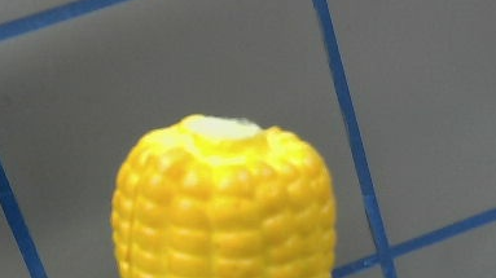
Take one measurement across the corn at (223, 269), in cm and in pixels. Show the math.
Actual span: about 4.5 cm
Opposite edges: (119, 269), (330, 269)
Apparent span = 330 - 119 = 211 px
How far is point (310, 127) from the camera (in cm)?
41.8
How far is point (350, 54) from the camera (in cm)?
41.6
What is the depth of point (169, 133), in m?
0.123
